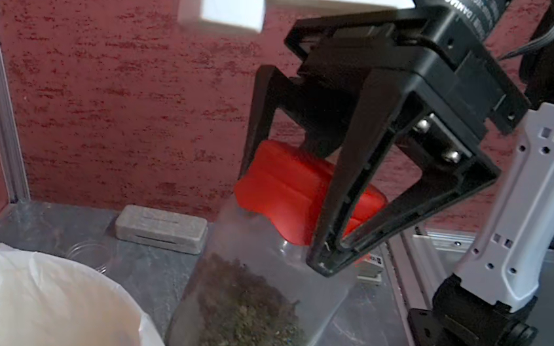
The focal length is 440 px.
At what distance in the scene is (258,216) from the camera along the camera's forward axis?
0.21m

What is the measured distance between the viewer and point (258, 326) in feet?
0.71

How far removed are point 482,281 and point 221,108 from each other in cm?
46.1

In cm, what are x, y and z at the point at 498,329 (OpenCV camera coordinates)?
(21.0, 15.0, 52.5)

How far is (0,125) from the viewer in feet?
2.55

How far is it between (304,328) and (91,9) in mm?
683

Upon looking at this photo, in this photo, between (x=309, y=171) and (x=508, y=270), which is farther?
(x=508, y=270)

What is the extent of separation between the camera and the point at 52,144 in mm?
827

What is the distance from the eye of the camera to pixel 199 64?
30.15 inches

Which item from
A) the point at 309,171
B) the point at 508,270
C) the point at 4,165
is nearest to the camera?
the point at 309,171

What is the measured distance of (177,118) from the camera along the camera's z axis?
80.9cm

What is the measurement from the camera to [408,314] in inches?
28.25

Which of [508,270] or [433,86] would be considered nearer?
[433,86]

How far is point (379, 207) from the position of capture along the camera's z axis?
215mm

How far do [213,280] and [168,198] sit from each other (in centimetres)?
68.9

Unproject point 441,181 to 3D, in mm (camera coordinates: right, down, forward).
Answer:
(63, 4, 209)

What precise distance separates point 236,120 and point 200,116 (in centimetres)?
6.6

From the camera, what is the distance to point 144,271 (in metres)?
0.70

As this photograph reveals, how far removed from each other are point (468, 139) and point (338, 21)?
0.08 metres

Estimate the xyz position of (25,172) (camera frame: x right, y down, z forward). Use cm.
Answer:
(-53.9, -0.4, 85.0)

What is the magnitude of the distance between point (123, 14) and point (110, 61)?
8.1 cm

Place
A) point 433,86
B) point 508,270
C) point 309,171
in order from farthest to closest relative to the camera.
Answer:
point 508,270
point 309,171
point 433,86
